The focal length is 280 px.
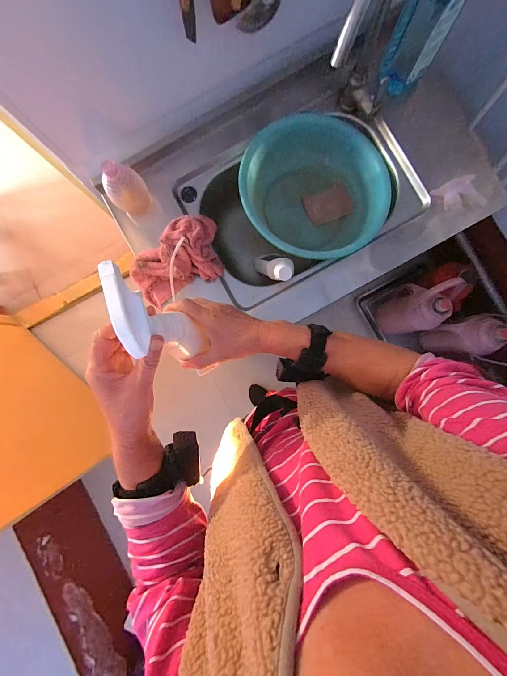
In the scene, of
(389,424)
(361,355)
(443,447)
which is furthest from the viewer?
(361,355)

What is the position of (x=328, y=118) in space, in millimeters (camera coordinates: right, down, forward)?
(185, -540, 686)

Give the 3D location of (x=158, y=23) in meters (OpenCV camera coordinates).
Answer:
(-0.172, -0.571, 0.505)

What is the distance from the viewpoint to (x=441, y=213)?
634mm

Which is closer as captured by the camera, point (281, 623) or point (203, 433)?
point (281, 623)

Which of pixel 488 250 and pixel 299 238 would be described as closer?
pixel 299 238

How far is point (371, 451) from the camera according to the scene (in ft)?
0.723

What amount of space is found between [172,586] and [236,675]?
0.166 metres

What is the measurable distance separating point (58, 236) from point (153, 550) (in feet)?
6.198

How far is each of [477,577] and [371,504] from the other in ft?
0.195

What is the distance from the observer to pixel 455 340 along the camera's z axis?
1060 millimetres

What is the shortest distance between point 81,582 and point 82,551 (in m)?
0.122

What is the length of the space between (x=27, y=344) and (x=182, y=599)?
155.7cm

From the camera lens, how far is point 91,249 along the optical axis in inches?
69.07

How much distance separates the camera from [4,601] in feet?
2.860

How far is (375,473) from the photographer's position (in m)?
0.198

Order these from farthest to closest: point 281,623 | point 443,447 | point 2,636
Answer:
point 2,636
point 443,447
point 281,623

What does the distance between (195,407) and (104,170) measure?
40.94 inches

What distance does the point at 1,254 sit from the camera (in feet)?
4.962

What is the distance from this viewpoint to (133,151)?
0.636 m

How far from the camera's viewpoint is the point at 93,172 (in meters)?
0.642

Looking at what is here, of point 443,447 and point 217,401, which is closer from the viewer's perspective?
point 443,447

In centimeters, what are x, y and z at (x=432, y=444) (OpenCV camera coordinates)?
(14.4, 8.6, 22.4)
